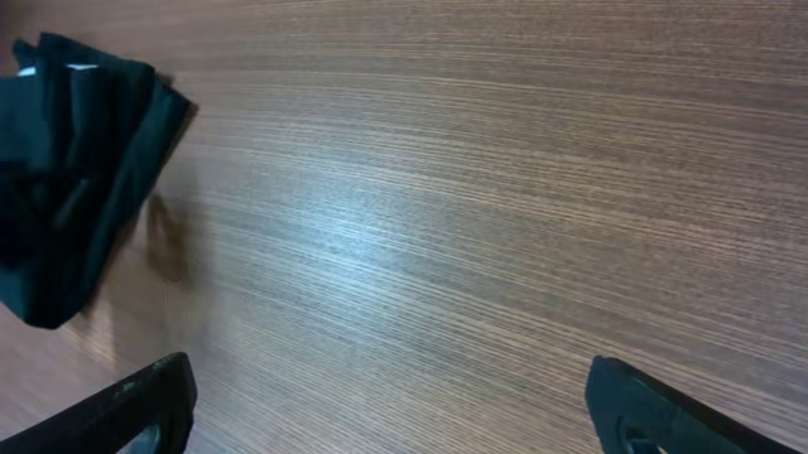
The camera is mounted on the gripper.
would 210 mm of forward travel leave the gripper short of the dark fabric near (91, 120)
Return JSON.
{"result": true}

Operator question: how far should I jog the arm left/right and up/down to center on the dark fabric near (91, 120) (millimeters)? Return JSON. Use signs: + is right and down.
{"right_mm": -293, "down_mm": -3}

